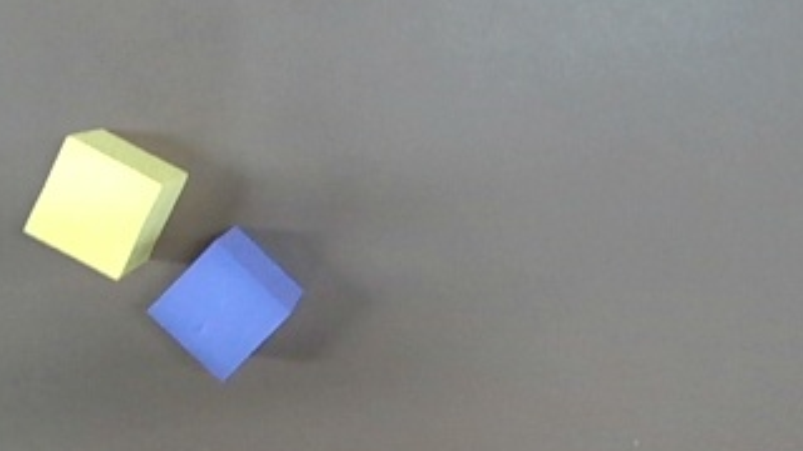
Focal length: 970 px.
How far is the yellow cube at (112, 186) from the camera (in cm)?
56.5
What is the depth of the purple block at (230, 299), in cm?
57.6
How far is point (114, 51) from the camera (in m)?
0.59
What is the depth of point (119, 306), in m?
0.62
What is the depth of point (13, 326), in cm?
62.2
